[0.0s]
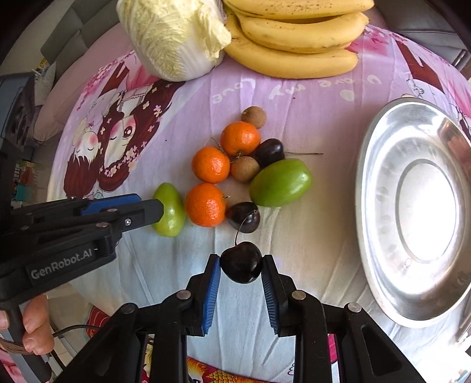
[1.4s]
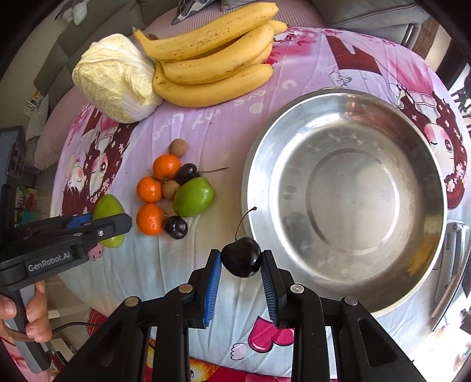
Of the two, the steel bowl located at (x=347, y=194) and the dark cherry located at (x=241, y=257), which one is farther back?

Given the steel bowl located at (x=347, y=194) and the dark cherry located at (x=241, y=257), the farther one from the lens is the steel bowl.

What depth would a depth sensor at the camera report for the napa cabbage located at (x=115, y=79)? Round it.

The distance from the camera to the napa cabbage located at (x=115, y=79) is 6 in.

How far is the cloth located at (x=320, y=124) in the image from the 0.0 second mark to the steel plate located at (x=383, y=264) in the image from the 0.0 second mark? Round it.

The distance from the cloth located at (x=320, y=124) in the image from the 0.0 second mark to the steel plate located at (x=383, y=264) in the image from the 0.0 second mark is 6 in.

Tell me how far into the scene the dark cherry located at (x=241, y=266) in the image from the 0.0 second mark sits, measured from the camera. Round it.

The camera's distance to the dark cherry located at (x=241, y=266) in the image from the 0.0 second mark comes out to 4 in.

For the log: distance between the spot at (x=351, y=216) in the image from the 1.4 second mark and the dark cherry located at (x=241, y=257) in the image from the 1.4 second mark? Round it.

From the spot at (x=351, y=216) in the image from the 1.4 second mark to the dark cherry located at (x=241, y=257) in the image from the 1.4 second mark it is 5 in.

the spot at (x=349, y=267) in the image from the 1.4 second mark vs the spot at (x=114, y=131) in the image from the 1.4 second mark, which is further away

Of the spot at (x=349, y=267) in the image from the 1.4 second mark and the spot at (x=114, y=131) in the image from the 1.4 second mark, the camera is farther from the spot at (x=114, y=131) in the image from the 1.4 second mark.

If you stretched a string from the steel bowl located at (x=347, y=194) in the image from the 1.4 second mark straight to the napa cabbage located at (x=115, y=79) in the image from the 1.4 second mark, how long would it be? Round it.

Straight-line distance, the steel bowl located at (x=347, y=194) in the image from the 1.4 second mark to the napa cabbage located at (x=115, y=79) in the image from the 1.4 second mark: 12 in.

